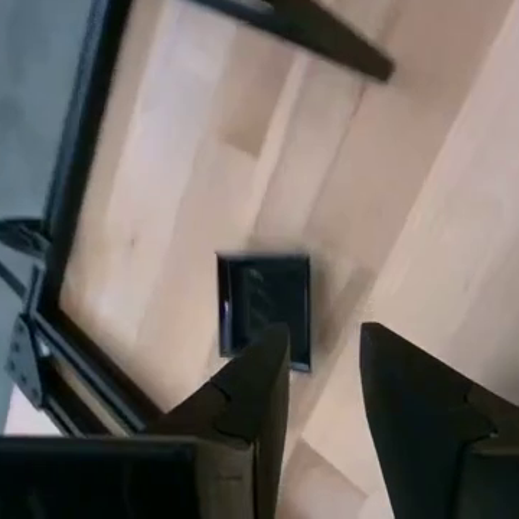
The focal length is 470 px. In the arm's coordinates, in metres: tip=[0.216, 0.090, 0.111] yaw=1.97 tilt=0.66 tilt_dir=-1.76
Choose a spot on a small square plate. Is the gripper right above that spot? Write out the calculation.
Small square plate: at (264, 302)
Where the gripper would land: (445, 301)
Offset right in the picture ≈ -0.099 m
Offset up in the picture ≈ -0.004 m
Picture right, in the arm's axes = (cos(yaw), sin(yaw)) = (cos(1.97), sin(1.97)) = (-0.389, 0.921)
Picture up, in the arm's axes = (-sin(yaw), cos(yaw)) = (-0.921, -0.389)
Move = offset right · picture right + offset up · picture up = -0.099 · (-0.389, 0.921) + (-0.004) · (-0.921, -0.389) = (0.042, -0.090) m
Target = tip + move = (0.216, 0.090) + (0.042, -0.090) = (0.258, 0.000) m
Length of the move = √(0.042² + (-0.090)²) = 0.099 m
Lined up (within 0.02 m)? 0.099 ≥ 0.02, so no
